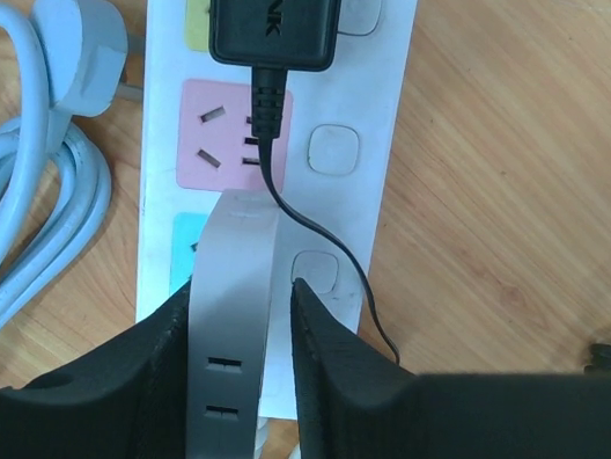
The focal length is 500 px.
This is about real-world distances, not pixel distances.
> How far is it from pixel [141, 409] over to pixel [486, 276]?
16.8 cm
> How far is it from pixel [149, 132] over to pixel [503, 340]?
16.7 cm
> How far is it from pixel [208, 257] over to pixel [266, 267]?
1.2 cm
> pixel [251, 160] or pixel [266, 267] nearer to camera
pixel [266, 267]
